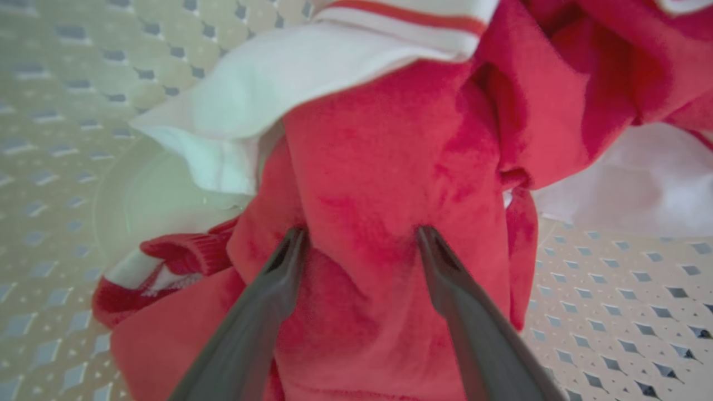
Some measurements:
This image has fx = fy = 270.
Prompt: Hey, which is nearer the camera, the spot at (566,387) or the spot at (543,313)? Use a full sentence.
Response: Comparing how far the spot at (566,387) and the spot at (543,313) are from the camera, the nearer is the spot at (566,387).

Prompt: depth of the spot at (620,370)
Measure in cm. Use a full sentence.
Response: The image puts the spot at (620,370) at a depth of 11.7 cm.

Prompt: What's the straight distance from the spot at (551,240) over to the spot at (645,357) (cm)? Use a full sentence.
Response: The spot at (645,357) lies at a distance from the spot at (551,240) of about 7.6 cm.

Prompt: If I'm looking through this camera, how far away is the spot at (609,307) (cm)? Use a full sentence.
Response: From the viewpoint of this photo, the spot at (609,307) is 13.5 cm away.

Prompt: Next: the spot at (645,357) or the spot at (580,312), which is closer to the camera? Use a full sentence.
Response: Of the spot at (580,312) and the spot at (645,357), the one nearer the lens is the spot at (645,357).

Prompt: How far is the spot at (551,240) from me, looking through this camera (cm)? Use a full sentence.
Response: From where the picture was taken, the spot at (551,240) is about 17.3 cm away.

